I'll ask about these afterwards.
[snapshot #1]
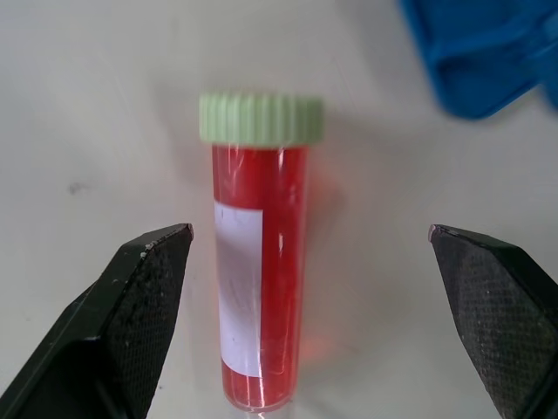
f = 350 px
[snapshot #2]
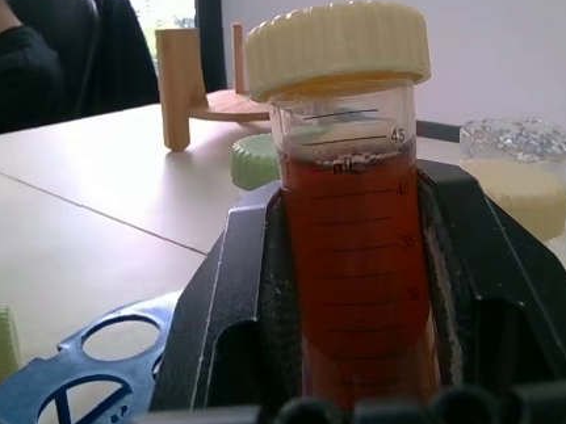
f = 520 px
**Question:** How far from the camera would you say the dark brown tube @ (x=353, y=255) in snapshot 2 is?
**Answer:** 0.083 m

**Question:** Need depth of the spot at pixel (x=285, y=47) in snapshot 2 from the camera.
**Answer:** 0.074 m

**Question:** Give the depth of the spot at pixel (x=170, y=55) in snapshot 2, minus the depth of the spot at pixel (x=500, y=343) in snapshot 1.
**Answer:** 0.501 m

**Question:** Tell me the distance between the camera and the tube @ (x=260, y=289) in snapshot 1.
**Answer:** 0.105 m

